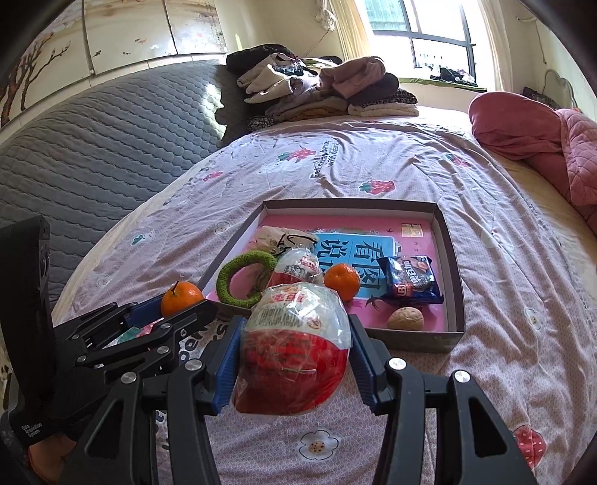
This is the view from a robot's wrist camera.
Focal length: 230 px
- the plastic-wrapped red-and-white egg toy @ column 294, row 347 distance from viewpoint: 87 millimetres.
- the surface at column 183, row 356/the surface at column 291, row 386 farther from lens: The surface at column 183, row 356.
- nearest to cam (the surface at column 379, row 205|the surface at column 352, row 147): The surface at column 379, row 205.
- the surface at column 222, row 441 depth value: 155 millimetres.
- real distance the surface at column 243, row 391 to the plastic-wrapped red-and-white egg toy @ column 294, row 347: 34 millimetres.
- the surface at column 386, row 370 distance to camera: 74 millimetres.
- the surface at column 386, row 370 ↔ the surface at column 183, row 356 distance: 231 millimetres.
